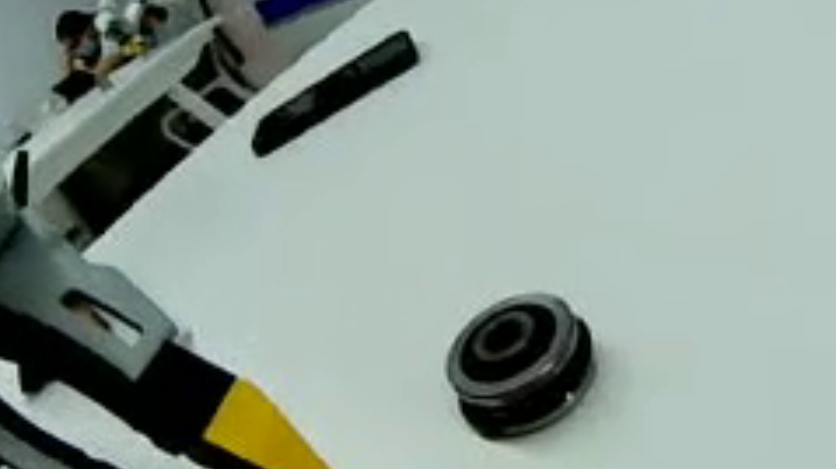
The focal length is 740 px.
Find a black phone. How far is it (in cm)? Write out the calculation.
Position in the image: (369, 71)
Edge pixels: (253, 142), (414, 43)
Apparent span = sqrt((414 - 253)**2 + (142 - 43)**2) = 189 px
Physical span ~ 14.9 cm
Distance from the camera = focal length * physical span / apparent span = 740 * 14.9 / 189 = 58.3 cm
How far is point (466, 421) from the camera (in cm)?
22.1
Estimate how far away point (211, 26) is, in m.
2.084
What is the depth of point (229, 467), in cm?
17.9
